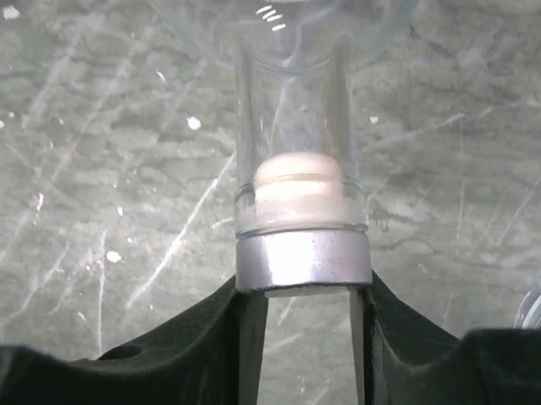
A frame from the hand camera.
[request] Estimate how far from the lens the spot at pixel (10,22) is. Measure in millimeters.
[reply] 259 mm.
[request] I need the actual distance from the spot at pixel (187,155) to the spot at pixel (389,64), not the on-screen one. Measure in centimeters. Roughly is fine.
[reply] roughly 12 cm
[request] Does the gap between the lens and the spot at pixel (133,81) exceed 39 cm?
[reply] no
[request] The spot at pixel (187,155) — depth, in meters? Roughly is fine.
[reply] The depth is 0.26 m.
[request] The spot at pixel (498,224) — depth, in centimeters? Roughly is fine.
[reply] It's 23 cm away.
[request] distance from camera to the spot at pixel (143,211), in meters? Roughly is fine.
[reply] I'd say 0.27 m.
